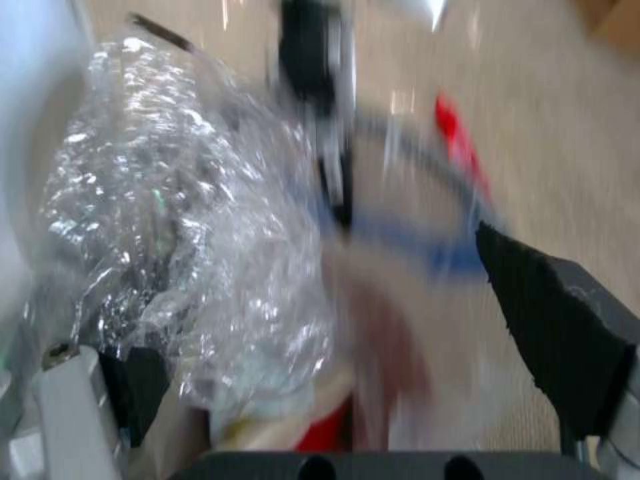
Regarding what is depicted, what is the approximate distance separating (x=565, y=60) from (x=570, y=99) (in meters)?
0.129

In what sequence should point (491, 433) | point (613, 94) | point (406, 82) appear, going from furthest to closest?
1. point (613, 94)
2. point (406, 82)
3. point (491, 433)

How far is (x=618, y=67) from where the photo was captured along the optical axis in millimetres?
1041

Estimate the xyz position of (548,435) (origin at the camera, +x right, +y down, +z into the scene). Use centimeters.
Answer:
(39.1, 24.5, 54.6)

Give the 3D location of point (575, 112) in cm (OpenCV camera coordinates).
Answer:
(71.5, -27.1, 89.2)

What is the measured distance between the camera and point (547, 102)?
87.0 centimetres

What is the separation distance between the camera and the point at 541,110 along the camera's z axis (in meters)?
0.851

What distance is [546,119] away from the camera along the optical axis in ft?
2.766

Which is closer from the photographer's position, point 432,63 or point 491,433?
point 491,433

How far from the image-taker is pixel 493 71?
0.851 metres

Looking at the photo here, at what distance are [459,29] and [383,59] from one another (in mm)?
296

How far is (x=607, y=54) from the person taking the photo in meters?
1.051

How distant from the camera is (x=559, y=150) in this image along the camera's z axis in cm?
81.2

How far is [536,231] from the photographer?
0.697m

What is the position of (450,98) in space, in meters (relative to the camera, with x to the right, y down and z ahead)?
(0.313, -0.256, 0.765)

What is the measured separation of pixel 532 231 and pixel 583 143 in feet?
1.127

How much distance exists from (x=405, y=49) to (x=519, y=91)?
33.5 cm

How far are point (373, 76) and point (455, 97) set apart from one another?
0.213 metres

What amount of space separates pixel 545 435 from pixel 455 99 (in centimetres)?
55.2

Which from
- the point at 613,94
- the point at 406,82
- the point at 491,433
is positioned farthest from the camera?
the point at 613,94

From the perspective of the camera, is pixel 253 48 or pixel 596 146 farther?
pixel 596 146

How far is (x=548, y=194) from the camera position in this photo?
74.7 cm

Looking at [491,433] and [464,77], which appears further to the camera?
[464,77]
